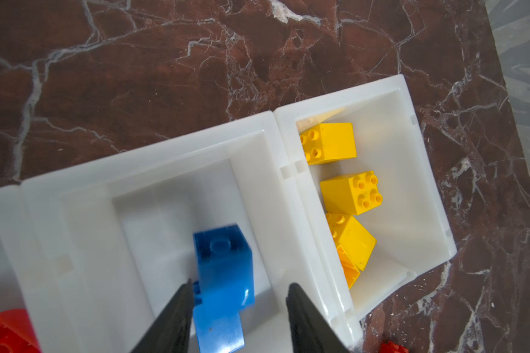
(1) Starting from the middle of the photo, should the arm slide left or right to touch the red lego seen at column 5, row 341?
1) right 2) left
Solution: 2) left
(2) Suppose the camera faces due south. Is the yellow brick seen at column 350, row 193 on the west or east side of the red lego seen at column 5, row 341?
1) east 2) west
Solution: 2) west
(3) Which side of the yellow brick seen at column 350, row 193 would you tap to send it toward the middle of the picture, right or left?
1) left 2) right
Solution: 2) right
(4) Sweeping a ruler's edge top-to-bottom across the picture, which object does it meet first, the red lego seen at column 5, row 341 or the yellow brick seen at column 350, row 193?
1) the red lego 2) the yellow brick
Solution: 2) the yellow brick
